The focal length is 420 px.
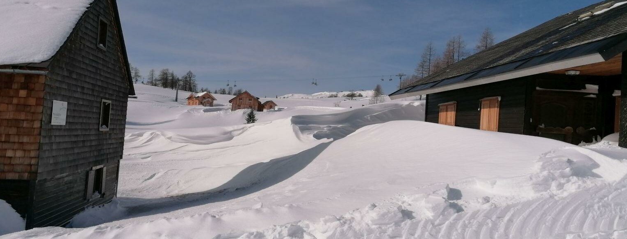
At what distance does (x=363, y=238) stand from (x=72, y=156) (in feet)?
29.0

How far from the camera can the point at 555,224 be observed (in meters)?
4.95

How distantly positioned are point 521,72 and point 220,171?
11.5 metres

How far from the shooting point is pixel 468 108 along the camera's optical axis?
14772 mm

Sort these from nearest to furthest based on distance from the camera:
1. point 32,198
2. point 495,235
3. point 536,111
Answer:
point 495,235 → point 32,198 → point 536,111

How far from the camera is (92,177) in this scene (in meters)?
12.1

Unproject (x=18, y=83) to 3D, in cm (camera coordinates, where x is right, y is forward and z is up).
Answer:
(-636, 904, 78)

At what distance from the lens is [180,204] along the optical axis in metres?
12.0

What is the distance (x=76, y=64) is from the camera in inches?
411

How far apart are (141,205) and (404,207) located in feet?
34.0

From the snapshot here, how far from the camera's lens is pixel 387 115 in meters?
34.9

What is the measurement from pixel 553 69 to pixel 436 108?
8868 mm

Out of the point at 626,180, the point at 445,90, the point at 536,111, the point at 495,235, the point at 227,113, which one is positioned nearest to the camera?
the point at 495,235

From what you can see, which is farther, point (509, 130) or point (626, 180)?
point (509, 130)

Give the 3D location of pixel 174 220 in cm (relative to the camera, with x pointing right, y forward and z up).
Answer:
(-176, 533, -129)

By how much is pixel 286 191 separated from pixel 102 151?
662 centimetres

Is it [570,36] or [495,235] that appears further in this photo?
[570,36]

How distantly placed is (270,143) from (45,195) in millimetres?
13517

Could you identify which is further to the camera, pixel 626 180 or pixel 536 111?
pixel 536 111

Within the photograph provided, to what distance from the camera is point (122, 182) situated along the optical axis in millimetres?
17017

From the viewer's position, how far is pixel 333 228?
496 cm

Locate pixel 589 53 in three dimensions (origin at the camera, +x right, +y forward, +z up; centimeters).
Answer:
(495, 757, 118)

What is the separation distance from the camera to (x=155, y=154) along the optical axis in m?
23.0
